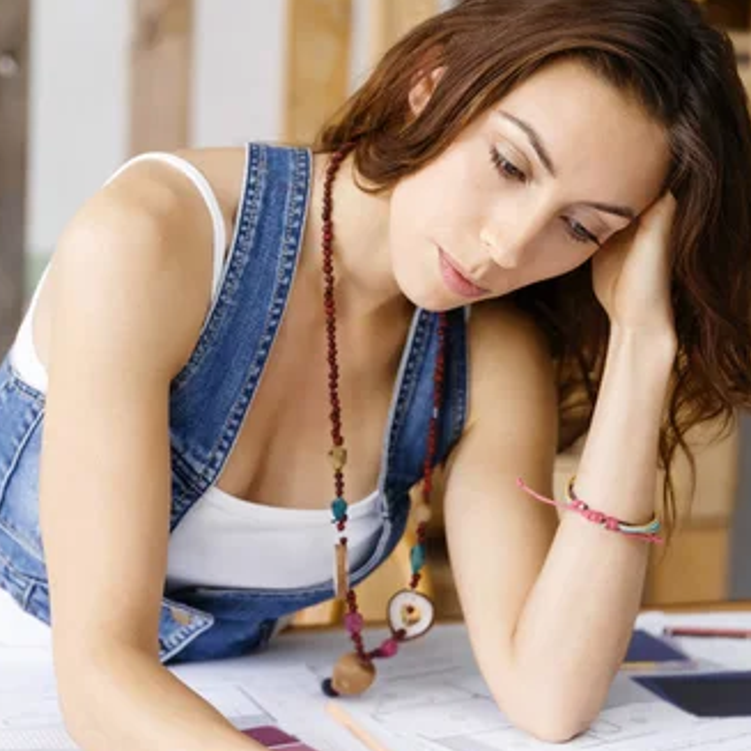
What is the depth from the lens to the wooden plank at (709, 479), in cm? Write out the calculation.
Edge pixels: (705, 426), (705, 522)
Actual span across the view ≈ 18.0 cm
Apparent span = 522 − 426 = 96 px
Focal length ≈ 1690 px
Distance from the camera = focal length × actual span / apparent span = 1690 × 18.0 / 96 = 316.9 cm
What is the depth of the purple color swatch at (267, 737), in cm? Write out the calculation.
Edge pixels: (243, 732), (298, 739)
Actual span across the view ≈ 4.7 cm
Apparent span = √((298 − 243)² + (739 − 732)²) = 55 px
Distance from the camera = focal length × actual span / apparent span = 1690 × 4.7 / 55 = 144.4 cm
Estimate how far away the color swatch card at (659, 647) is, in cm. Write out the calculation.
Edge pixels: (628, 644), (697, 665)
Actual span across the view ≈ 7.4 cm
Apparent span = √((697 − 628)² + (665 − 644)²) = 72 px
Distance from the camera = focal length × actual span / apparent span = 1690 × 7.4 / 72 = 173.7 cm
